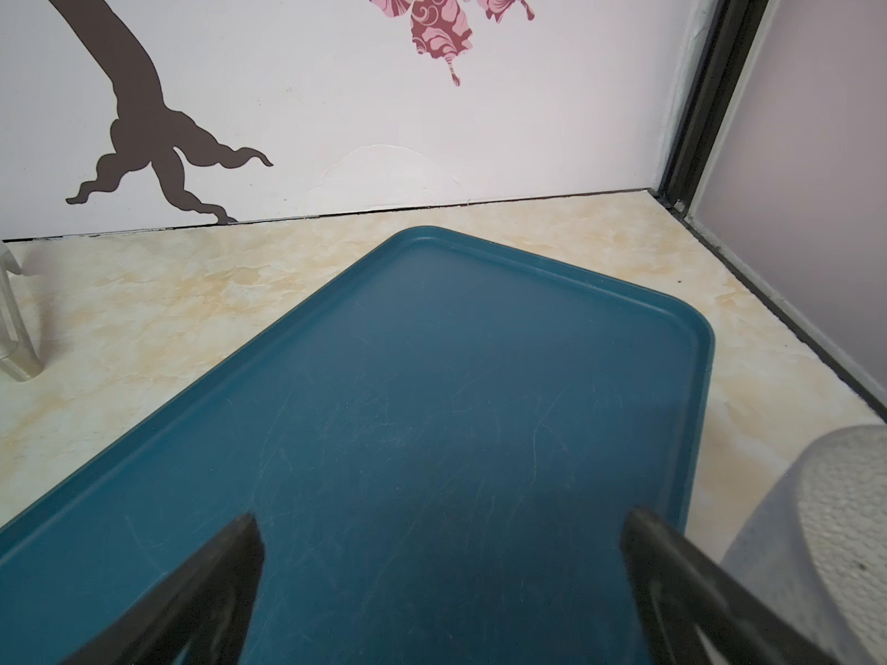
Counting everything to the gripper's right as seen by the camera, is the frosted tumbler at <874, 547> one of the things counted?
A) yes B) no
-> A) yes
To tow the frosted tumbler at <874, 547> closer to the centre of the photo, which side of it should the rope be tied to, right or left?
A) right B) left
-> B) left
